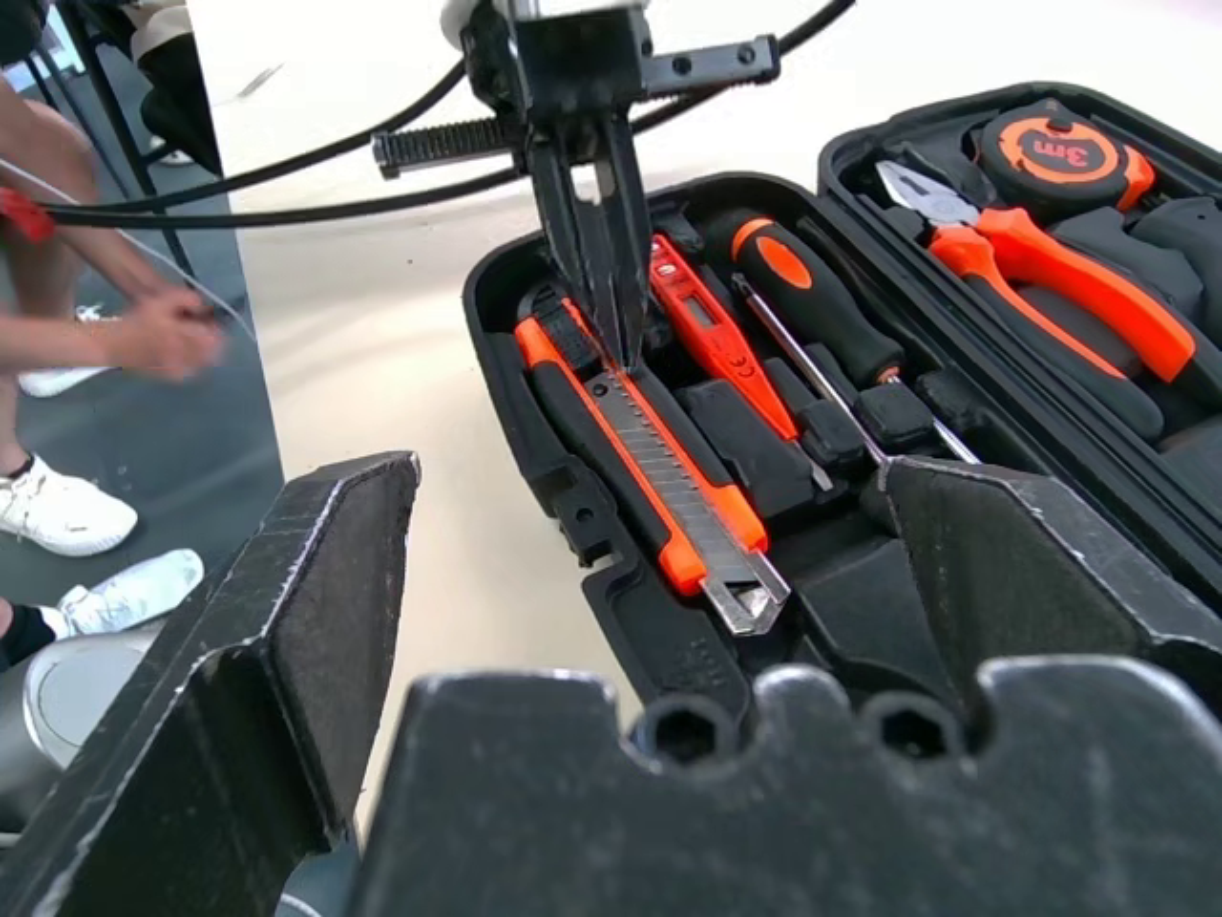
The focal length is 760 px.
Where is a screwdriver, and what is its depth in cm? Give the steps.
Location: (774, 258)
Edge pixels: (785, 322), (836, 275)
Size in pixels = √((836 - 785)² + (322 - 275)²) = 69 px
Actual size ≈ 2.4 cm
Distance = focal length × actual size / size in pixels = 760 × 2.4 / 69 = 26.4 cm
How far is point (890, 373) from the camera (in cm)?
24.1
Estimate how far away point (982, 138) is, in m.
0.303
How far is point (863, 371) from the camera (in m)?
0.240
